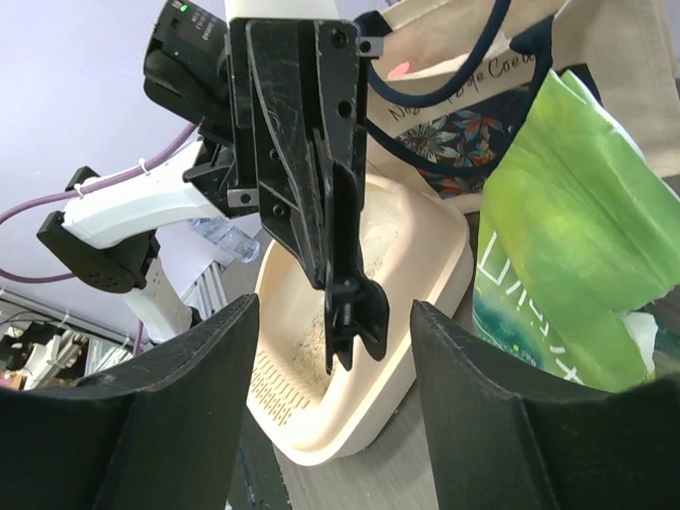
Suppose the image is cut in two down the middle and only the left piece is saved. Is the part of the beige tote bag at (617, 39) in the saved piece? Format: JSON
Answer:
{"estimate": "no"}
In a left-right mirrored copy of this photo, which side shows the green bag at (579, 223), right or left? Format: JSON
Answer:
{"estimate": "left"}
